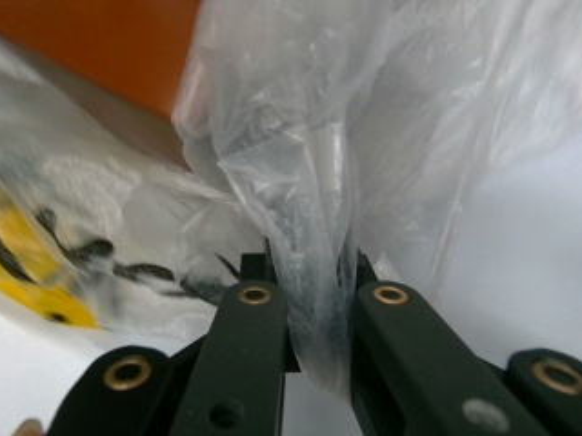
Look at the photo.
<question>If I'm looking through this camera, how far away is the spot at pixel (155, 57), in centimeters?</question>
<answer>approximately 7.9 cm</answer>
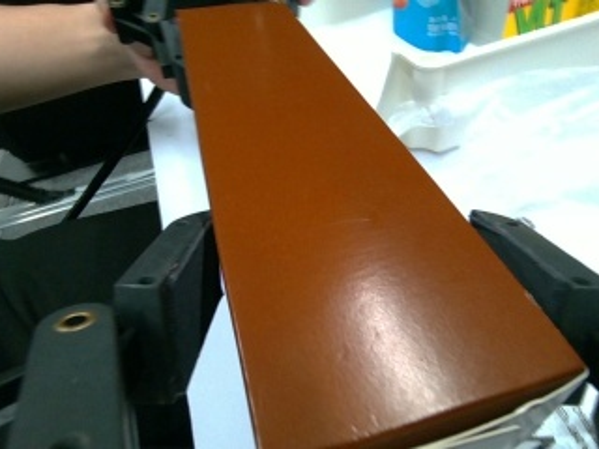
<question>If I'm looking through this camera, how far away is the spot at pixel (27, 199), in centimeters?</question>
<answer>approximately 134.9 cm</answer>
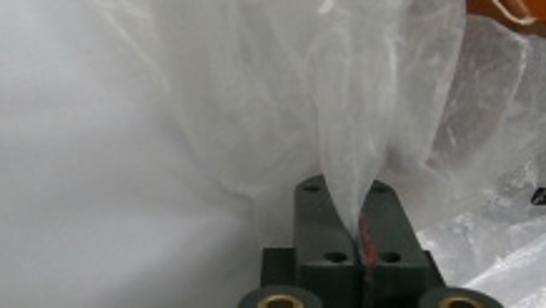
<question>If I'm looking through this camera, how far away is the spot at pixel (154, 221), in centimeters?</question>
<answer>approximately 10.4 cm</answer>
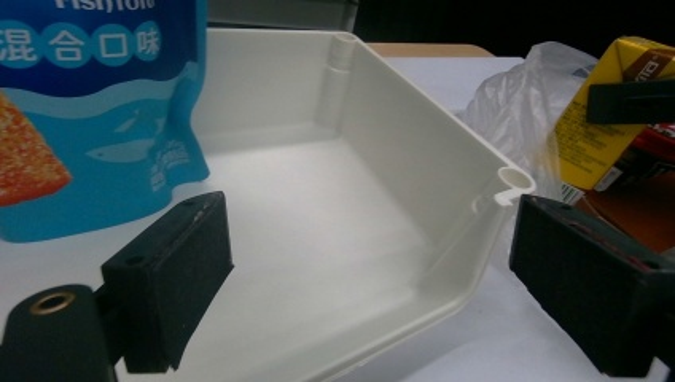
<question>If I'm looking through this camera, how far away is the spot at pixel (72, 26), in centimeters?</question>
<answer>approximately 12.8 cm</answer>
